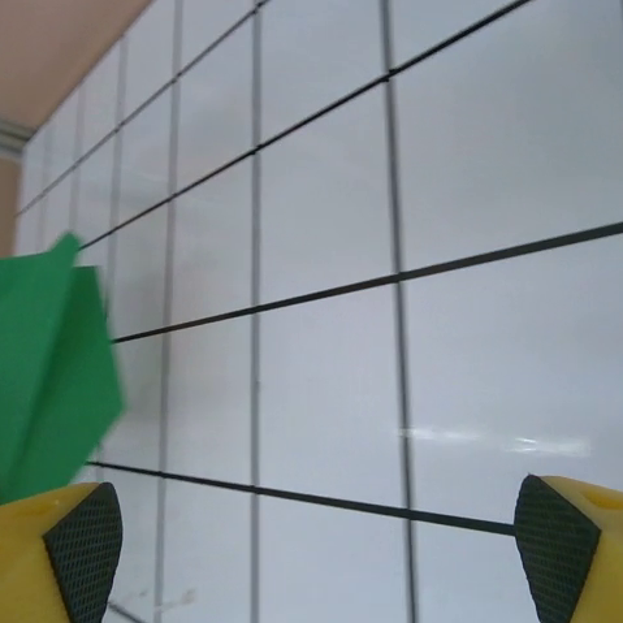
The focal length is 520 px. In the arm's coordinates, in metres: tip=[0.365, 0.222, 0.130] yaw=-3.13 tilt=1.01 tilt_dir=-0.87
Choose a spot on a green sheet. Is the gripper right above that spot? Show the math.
Green sheet: at (27, 380)
Spot straight below the gripper: (565, 475)
Gap right in the image: about -0.229 m
Gap up in the image: about 0.048 m
Image right, in the arm's axes = (cos(yaw), sin(yaw)) = (cos(-3.13), sin(-3.13)) = (-1.000, -0.012)
Image up, in the arm's axes = (-sin(yaw), cos(yaw)) = (0.012, -1.000)
Move = gap right * image right + gap up * image up = -0.229 * (-1.000, -0.012) + 0.048 * (0.012, -1.000) = (0.230, -0.045) m
New position = tip + move = (0.365, 0.222) + (0.230, -0.045) = (0.595, 0.177) m
Length of the move = sqrt(0.230^2 + (-0.045)^2) = 0.234 m
Lined up (within 0.02 m)? 0.234 >= 0.02, so no
